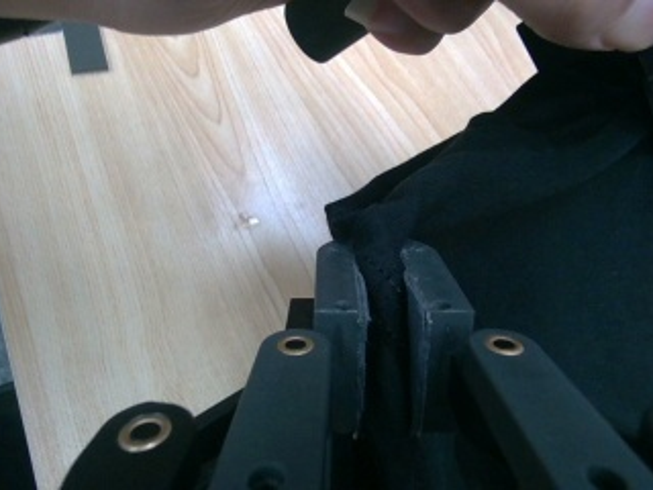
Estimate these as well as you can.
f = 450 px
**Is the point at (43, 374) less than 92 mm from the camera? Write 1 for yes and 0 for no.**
0

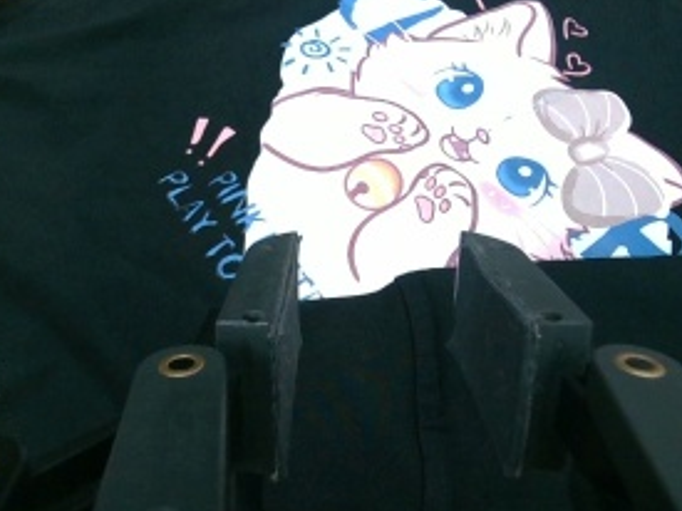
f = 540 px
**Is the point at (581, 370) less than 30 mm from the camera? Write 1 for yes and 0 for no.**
0

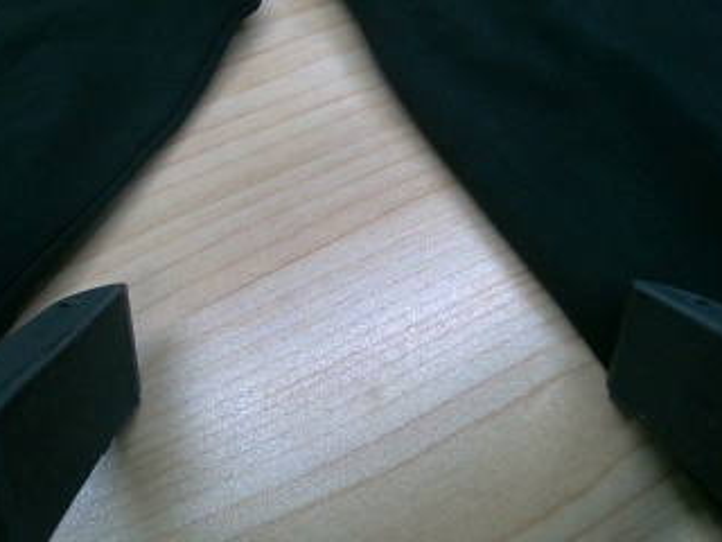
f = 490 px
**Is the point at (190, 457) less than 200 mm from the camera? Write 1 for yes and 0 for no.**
1

